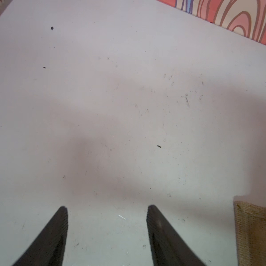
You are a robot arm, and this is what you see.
Point [169, 186] nearer to the lens than point [243, 11]? Answer yes or no. yes
How far back from the lens is point [241, 154]? A rough figure will do. Tell me briefly. 0.26 meters or so.
What's the z-distance of point [182, 51] from the camera? A rough figure will do. Tell me briefly. About 0.30 meters.
What is the true 3D distance from point [243, 11] to point [40, 54]? A rough figure will do. Answer in a sentence. My estimate is 0.43 meters.
Need depth of point [40, 54] from the camera. A rough figure will do. Tell me briefly. About 0.20 meters.
